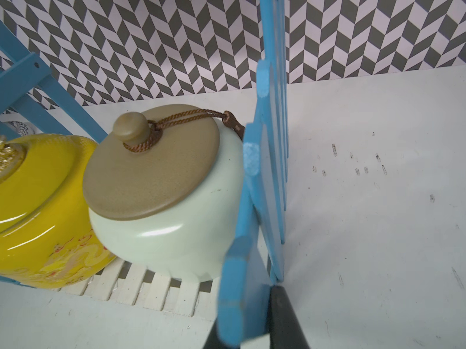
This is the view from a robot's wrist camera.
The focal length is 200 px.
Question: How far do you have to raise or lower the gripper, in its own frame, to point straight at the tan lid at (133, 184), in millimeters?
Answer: up: 33 millimeters

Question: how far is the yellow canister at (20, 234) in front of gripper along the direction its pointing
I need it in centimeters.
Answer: 5 centimeters

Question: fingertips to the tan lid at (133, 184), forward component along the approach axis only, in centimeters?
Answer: 4 centimeters

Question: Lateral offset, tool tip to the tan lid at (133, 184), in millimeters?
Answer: left: 71 millimeters

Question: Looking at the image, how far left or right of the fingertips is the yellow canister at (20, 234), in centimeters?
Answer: left: 17 centimeters

